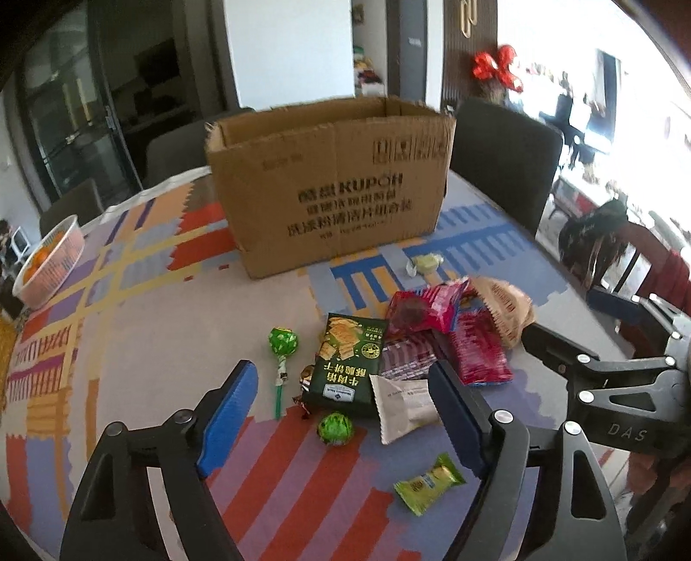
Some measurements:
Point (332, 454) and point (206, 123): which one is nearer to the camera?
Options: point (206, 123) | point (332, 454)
point (332, 454)
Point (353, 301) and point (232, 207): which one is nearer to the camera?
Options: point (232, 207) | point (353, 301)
point (232, 207)
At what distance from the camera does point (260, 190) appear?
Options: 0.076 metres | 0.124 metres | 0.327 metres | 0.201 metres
0.201 metres
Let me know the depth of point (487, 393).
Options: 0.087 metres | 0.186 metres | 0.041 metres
0.186 metres
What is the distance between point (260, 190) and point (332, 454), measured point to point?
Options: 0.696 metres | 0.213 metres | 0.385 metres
0.213 metres
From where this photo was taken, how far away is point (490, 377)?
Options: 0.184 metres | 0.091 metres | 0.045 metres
0.184 metres
